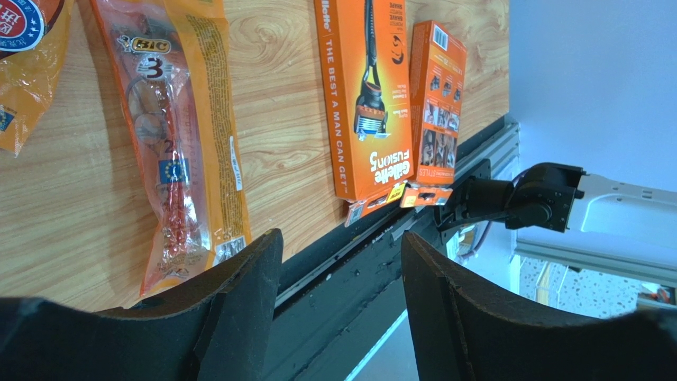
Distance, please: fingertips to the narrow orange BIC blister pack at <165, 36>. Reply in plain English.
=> 13.5 cm from the fingertips.
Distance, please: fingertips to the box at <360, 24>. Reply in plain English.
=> 20.4 cm from the fingertips.
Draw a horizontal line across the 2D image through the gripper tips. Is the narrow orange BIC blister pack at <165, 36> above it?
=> Yes.
